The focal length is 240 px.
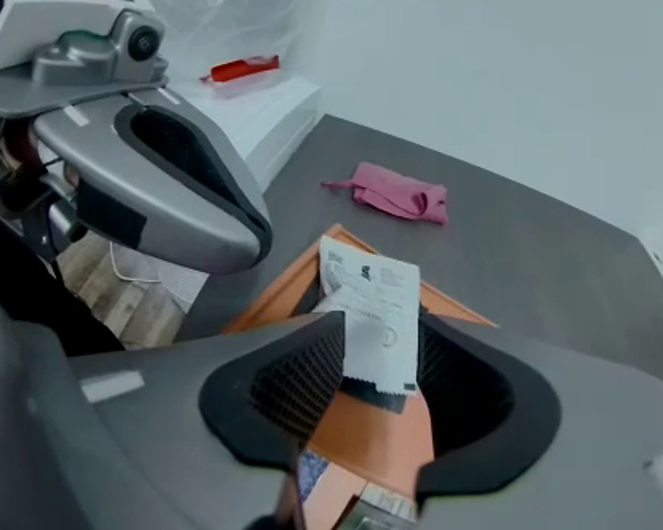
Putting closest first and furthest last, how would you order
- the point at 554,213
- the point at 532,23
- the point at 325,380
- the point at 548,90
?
the point at 325,380
the point at 532,23
the point at 548,90
the point at 554,213

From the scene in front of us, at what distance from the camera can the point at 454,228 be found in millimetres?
337

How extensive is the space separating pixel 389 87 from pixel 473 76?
17.0 cm

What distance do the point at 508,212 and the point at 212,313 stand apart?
495mm

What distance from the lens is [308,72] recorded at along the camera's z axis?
0.41 m

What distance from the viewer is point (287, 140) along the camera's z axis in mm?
326

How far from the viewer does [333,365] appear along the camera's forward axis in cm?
12.3

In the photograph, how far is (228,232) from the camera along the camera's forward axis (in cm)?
9.2

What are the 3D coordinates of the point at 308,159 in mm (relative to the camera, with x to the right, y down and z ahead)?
(-42, -167, 370)

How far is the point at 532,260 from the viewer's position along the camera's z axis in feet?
1.06

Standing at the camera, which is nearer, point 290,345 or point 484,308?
point 290,345

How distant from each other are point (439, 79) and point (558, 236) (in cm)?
41.6

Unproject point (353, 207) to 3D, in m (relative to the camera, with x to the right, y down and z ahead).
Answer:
(0.028, -0.078, 0.325)

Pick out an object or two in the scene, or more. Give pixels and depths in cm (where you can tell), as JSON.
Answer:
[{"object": "orange tray", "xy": [372, 442]}, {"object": "white printed packet", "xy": [378, 311], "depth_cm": 15.8}]

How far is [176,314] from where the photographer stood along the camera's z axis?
90.5cm

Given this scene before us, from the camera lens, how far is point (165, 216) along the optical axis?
0.08m

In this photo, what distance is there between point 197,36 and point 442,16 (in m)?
0.39
